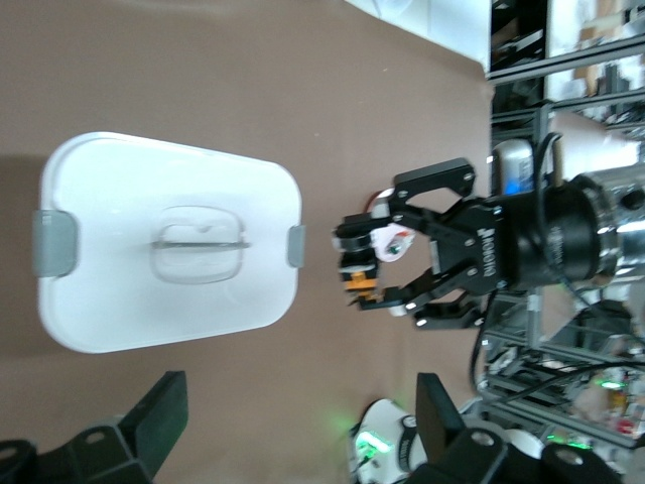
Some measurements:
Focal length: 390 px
closer one? the spot at pixel (65, 389) / the spot at pixel (58, 167)
Answer:
The spot at pixel (58, 167), it seems.
Give me the range from the camera to the spot at pixel (452, 42).
Answer:
Its depth is about 1171 mm.
Identify the one closer to the camera: the spot at pixel (215, 318) or the spot at pixel (256, 345).
Answer:
That would be the spot at pixel (215, 318).
For this image, is the spot at pixel (68, 77) less than 200 mm away from the camera? Return a boolean.
Answer:
False
How far away from the viewer does the spot at pixel (234, 314) sit?
Answer:
It's about 536 mm away.
